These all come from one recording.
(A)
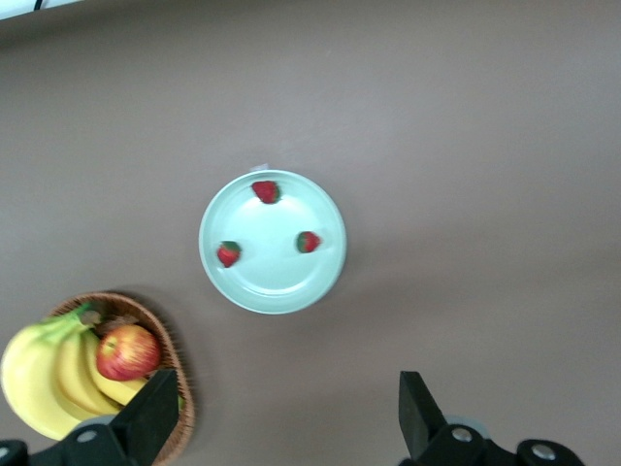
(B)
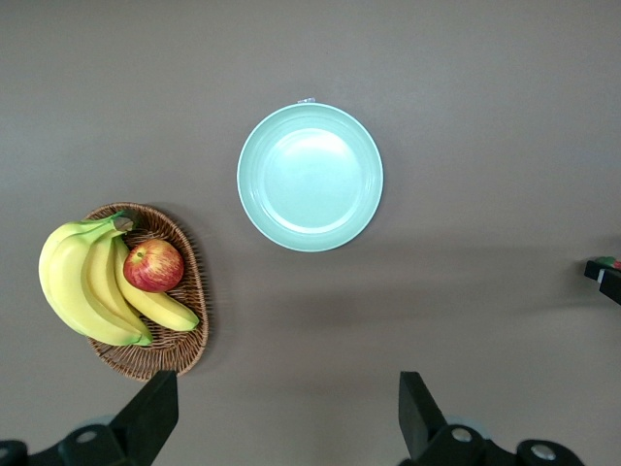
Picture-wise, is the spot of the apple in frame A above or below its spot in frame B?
Below
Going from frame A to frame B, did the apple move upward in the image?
Yes
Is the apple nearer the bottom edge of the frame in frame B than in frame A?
No
